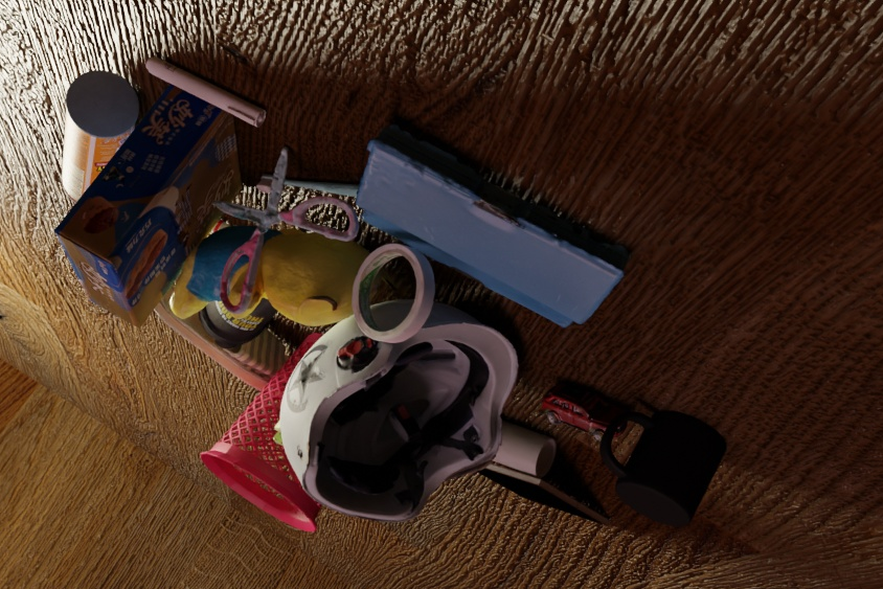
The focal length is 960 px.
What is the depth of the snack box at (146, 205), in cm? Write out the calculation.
Opposite edges: (223, 110), (86, 293)
Real size ~ 23.1 cm
Size in pixels = sqrt((223 - 86)**2 + (293 - 110)**2) = 229 px
Depth = focal length * real size / size in pixels = 960 * 23.1 / 229 = 96.8 cm
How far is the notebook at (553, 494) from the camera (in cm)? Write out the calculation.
Opposite edges: (481, 473), (609, 520)
Real size ~ 18.1 cm
Size in pixels = sqrt((609 - 481)**2 + (520 - 473)**2) = 136 px
Depth = focal length * real size / size in pixels = 960 * 18.1 / 136 = 127.8 cm
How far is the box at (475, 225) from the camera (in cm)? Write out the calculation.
Opposite edges: (366, 161), (611, 292)
Real size ~ 24.5 cm
Size in pixels = sqrt((611 - 366)**2 + (292 - 161)**2) = 278 px
Depth = focal length * real size / size in pixels = 960 * 24.5 / 278 = 84.6 cm
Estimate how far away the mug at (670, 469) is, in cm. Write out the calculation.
Opposite edges: (603, 433), (709, 486)
Real size ~ 11.8 cm
Size in pixels = sqrt((709 - 603)**2 + (486 - 433)**2) = 119 px
Depth = focal length * real size / size in pixels = 960 * 11.8 / 119 = 95.2 cm
